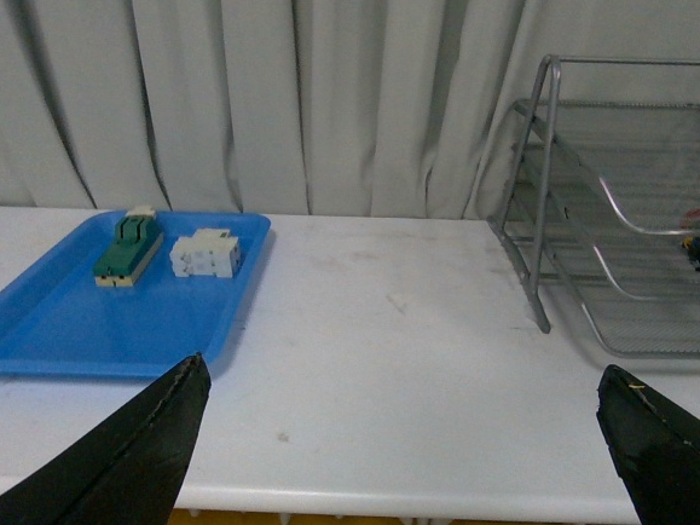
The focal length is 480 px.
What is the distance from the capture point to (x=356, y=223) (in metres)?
0.74

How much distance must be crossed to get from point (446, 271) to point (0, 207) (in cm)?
71.5

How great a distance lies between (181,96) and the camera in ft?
2.15

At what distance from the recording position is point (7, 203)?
0.78 m

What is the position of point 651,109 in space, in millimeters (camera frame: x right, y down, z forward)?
(401, -204, 633)

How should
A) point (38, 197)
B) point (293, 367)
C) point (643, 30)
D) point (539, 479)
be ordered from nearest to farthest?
point (539, 479)
point (293, 367)
point (643, 30)
point (38, 197)

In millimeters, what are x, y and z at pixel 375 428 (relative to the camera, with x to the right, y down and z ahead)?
(22, 142, 412)

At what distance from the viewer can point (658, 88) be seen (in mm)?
621

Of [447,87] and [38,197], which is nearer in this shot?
[447,87]

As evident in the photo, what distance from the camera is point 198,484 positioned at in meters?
0.36

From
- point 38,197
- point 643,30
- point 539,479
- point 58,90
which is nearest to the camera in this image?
point 539,479

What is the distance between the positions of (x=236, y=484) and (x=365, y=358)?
17.4 cm

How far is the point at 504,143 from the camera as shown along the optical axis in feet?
2.22

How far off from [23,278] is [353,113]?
0.46m

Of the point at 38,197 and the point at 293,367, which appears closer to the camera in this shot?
the point at 293,367

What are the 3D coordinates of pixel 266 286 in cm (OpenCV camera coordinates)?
(-10.2, 2.9, 59.4)

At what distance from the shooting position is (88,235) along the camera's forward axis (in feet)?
2.17

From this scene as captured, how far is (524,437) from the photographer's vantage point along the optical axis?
0.41 m

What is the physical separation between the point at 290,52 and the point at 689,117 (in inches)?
21.27

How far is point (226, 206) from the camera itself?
2.461 feet

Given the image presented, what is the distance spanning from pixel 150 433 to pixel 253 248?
53.8cm

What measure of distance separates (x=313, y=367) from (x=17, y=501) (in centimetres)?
42.0
